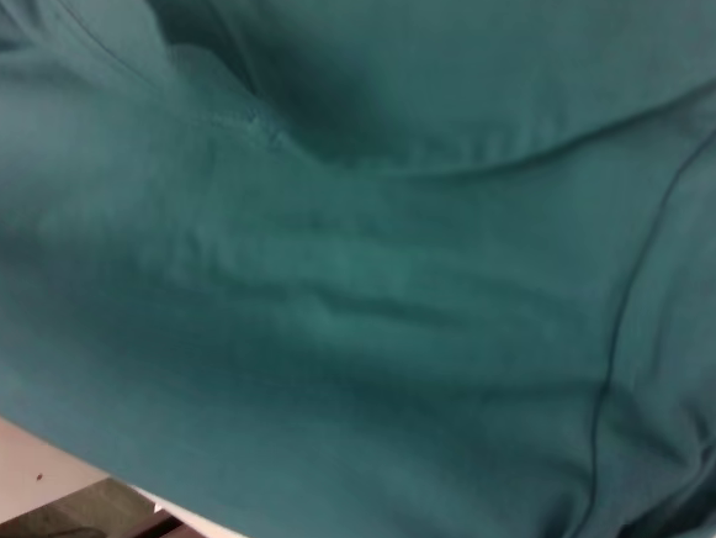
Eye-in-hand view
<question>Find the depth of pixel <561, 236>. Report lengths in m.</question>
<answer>0.216 m.</answer>
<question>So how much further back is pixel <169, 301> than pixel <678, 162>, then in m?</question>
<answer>Pixel <169, 301> is farther by 0.069 m.</answer>
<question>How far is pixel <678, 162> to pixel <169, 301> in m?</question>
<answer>It's about 0.176 m.</answer>
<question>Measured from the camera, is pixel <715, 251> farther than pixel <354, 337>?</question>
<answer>No.</answer>
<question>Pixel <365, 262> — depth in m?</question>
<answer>Estimated at 0.241 m.</answer>
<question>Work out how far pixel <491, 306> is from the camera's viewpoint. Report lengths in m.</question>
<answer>Around 0.227 m.</answer>
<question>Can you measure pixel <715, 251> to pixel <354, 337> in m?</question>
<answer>I'd say 0.111 m.</answer>
